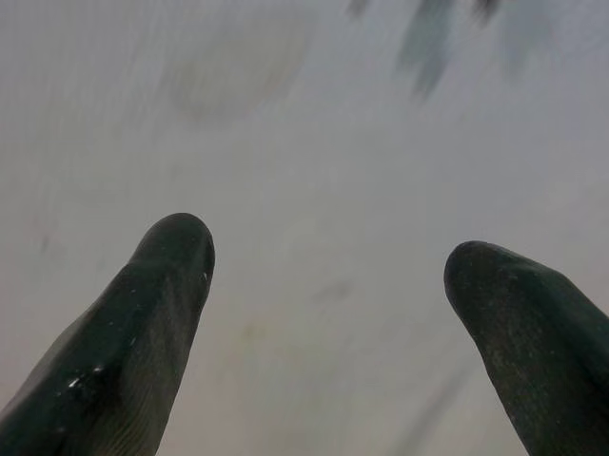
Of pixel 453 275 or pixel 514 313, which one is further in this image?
pixel 453 275

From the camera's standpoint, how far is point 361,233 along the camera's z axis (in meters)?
0.26

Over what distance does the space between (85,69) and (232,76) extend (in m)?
0.06

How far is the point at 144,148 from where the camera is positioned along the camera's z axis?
0.20 meters

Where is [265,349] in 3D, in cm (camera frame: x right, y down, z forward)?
(-3.4, 9.9, 30.3)

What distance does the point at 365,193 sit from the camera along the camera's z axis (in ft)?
0.78

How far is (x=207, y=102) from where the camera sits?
0.19 metres

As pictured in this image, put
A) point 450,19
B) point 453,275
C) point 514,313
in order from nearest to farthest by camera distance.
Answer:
point 514,313
point 453,275
point 450,19

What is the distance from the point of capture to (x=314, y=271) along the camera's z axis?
0.874ft

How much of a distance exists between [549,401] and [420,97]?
174 millimetres

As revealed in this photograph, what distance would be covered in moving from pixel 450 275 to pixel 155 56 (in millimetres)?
155

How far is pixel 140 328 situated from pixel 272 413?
1.102 feet

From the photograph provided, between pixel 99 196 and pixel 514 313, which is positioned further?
pixel 99 196

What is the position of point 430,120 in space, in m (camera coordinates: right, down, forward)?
(0.068, -0.057, 0.218)

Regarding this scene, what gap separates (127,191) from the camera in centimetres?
20.7

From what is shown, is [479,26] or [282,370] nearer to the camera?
[479,26]

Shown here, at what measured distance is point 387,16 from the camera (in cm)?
18.3

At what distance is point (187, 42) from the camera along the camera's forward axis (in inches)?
6.81

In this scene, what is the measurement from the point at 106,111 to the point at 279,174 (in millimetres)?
90

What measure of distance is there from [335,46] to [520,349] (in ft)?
0.52

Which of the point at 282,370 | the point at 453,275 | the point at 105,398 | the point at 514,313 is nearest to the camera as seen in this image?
the point at 105,398

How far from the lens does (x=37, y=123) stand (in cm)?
18.0

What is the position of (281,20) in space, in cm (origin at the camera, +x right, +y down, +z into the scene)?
(-1.3, -9.1, 17.5)
